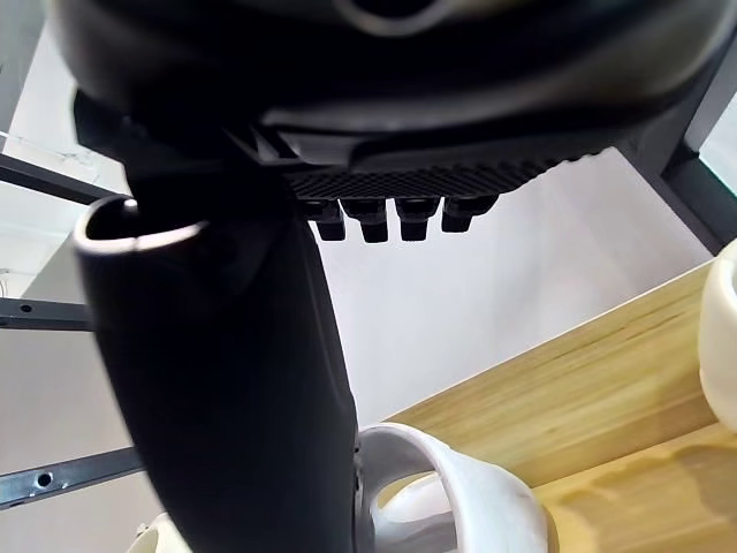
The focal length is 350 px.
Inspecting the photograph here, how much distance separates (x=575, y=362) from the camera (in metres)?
0.160

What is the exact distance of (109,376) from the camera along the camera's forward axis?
54 mm

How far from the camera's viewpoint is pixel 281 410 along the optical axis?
5.7 cm

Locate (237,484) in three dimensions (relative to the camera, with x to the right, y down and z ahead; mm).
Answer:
(-22, 33, 56)

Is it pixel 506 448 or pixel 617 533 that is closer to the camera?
pixel 617 533

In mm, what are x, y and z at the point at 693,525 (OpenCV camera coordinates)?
(97, 75, 104)

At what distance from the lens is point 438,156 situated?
0.062m

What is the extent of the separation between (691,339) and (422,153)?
0.491 feet

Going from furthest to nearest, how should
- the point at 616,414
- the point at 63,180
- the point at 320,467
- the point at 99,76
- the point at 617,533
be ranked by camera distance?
the point at 63,180, the point at 616,414, the point at 617,533, the point at 320,467, the point at 99,76

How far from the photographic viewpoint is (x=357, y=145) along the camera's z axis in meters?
0.058

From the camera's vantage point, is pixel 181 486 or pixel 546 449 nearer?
pixel 181 486

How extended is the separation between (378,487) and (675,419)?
119 millimetres

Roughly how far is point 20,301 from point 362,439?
1.570 ft

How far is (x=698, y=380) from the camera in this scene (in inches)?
5.27

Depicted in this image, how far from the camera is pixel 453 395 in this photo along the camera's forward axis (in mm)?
184

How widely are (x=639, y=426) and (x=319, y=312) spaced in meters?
0.151

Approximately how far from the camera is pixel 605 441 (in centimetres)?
14.8

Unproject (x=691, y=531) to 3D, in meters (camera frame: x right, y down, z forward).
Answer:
(0.095, 0.076, 0.102)

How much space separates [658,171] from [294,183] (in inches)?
7.60

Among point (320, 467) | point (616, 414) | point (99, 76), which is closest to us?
point (99, 76)

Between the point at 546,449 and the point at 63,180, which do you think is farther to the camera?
the point at 63,180

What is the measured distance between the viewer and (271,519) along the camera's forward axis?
0.061 meters
